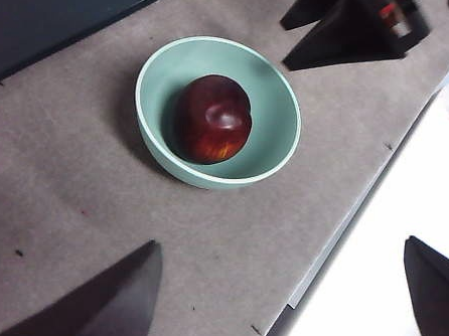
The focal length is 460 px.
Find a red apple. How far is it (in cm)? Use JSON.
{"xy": [212, 121], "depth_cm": 31.6}
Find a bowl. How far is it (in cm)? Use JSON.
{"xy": [186, 59], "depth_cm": 35.6}
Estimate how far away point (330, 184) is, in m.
0.40
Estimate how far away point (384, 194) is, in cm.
42.3
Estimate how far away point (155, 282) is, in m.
0.12
